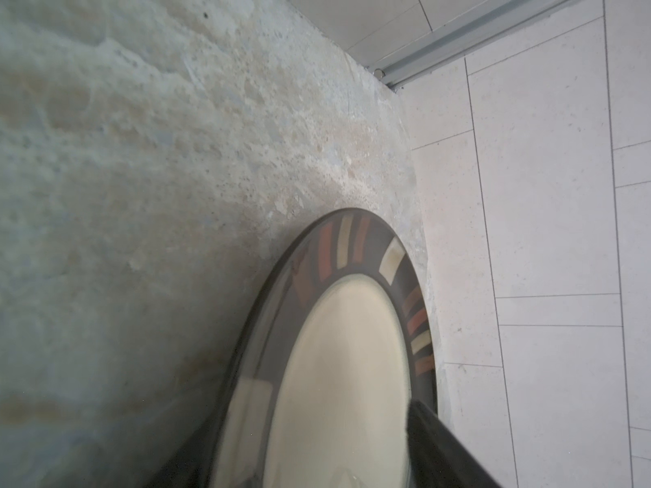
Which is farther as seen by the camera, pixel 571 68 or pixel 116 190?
pixel 571 68

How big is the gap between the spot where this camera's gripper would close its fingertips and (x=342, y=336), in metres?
0.06

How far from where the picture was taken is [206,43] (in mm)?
110

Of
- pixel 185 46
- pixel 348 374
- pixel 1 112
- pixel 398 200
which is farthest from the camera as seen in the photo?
pixel 398 200

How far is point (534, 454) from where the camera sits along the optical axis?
1.258 ft

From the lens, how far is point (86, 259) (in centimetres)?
6.9

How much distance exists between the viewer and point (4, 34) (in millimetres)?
64

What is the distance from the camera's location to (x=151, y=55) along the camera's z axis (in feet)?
0.30

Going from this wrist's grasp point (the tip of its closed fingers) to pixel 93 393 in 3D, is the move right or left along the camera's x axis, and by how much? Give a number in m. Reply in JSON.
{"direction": "left", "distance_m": 0.056}

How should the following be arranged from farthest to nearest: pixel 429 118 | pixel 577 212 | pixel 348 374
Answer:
pixel 429 118 > pixel 577 212 > pixel 348 374

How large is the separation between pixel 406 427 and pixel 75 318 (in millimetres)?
105

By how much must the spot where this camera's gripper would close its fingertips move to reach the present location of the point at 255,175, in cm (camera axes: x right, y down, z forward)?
(-2.9, -8.4, 3.2)

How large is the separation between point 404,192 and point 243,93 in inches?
8.96

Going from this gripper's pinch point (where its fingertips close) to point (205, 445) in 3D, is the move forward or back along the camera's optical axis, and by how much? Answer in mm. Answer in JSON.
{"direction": "back", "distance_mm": 23}

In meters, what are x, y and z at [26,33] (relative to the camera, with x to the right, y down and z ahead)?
(-0.071, -0.047, 0.067)

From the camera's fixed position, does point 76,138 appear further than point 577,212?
No

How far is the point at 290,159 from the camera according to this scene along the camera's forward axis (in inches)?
5.73

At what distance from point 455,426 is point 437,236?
11.56 inches

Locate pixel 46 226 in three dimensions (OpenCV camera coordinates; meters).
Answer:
(-0.066, -0.004, 0.064)

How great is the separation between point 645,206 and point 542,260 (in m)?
0.10

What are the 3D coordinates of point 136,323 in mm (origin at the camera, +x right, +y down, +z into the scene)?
(-54, 21, 76)

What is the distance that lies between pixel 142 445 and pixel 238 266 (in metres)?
0.06

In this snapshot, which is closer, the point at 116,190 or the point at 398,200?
the point at 116,190

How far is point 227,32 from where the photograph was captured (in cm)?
12.0

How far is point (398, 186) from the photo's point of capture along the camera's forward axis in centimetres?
29.8

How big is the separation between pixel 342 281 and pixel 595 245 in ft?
1.14

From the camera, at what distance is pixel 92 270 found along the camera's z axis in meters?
0.07
